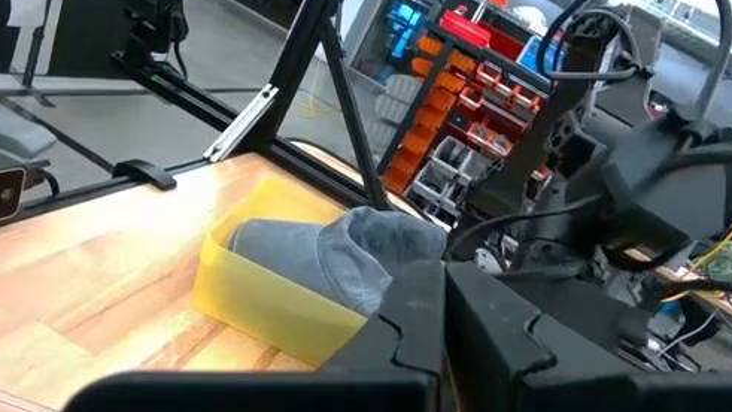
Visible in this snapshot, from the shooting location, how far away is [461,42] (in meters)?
2.19

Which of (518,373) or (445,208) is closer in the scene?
(518,373)

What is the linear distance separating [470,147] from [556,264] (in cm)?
186.7

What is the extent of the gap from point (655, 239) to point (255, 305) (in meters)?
0.28

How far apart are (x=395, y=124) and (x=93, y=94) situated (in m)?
1.47

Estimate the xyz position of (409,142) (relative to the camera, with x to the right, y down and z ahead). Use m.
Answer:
(0.209, -0.304, 2.305)

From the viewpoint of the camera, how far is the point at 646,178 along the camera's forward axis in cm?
23.1

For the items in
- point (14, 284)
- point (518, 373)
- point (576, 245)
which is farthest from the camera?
point (14, 284)

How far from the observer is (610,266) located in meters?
0.29

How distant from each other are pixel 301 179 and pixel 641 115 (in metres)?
0.49

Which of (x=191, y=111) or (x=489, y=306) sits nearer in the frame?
(x=489, y=306)

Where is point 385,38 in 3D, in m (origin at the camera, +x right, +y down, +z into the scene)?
(0.183, -1.547, 4.410)

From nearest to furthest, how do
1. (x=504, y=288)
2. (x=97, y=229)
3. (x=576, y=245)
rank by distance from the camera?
(x=504, y=288)
(x=576, y=245)
(x=97, y=229)

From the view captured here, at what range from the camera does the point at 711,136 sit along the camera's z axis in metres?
0.24

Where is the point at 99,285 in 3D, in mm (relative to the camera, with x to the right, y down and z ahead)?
(-198, 59, 374)

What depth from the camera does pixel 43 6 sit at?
2.02 m

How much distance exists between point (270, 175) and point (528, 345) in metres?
0.64

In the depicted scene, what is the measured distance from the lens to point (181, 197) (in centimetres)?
52.9

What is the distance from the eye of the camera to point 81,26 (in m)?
2.22

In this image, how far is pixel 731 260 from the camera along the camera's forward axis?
223.7 cm

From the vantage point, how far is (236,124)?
67.2 centimetres

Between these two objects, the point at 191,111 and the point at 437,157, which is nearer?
the point at 191,111

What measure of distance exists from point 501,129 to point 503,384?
216.2 cm
